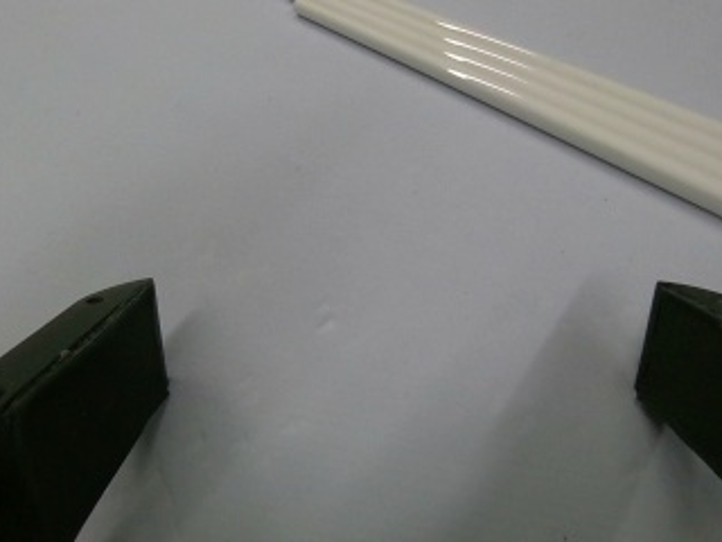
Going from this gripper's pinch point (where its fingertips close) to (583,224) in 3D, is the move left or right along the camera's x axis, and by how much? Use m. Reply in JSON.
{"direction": "right", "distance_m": 0.040}

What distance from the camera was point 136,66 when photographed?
13.0 centimetres

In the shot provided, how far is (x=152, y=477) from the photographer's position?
0.085 m

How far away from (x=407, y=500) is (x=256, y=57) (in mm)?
115

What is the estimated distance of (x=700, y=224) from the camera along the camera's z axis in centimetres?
10.9

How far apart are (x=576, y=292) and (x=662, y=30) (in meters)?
0.091

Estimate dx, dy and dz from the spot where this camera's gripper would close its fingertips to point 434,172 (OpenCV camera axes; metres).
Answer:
(0.008, -0.030, 0.003)

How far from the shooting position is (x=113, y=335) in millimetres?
69

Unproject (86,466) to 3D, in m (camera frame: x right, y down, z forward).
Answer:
(-0.036, 0.026, 0.064)

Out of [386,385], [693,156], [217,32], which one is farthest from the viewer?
[217,32]

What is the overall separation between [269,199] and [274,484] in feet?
0.197

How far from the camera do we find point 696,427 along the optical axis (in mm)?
74

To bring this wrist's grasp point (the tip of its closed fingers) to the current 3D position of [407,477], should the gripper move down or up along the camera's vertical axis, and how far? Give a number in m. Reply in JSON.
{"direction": "down", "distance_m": 0.030}

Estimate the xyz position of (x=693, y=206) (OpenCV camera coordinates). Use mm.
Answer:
(76, -15, 111)

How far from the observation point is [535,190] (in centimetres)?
11.3

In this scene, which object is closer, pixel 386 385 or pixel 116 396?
pixel 116 396

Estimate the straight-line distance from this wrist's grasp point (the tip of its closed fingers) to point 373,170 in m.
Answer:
0.031

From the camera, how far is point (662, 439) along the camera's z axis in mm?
89

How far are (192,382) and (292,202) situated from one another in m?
0.045

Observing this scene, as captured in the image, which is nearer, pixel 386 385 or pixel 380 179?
pixel 386 385

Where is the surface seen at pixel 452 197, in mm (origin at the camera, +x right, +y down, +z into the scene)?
(21, -17, 112)

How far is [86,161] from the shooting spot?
0.116 m

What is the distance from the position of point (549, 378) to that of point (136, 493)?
0.078 m

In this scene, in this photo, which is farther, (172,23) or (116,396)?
(172,23)

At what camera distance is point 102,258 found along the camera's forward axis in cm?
10.5

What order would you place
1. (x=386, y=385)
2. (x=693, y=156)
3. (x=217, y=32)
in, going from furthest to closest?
(x=217, y=32) > (x=693, y=156) > (x=386, y=385)

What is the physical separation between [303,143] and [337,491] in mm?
78
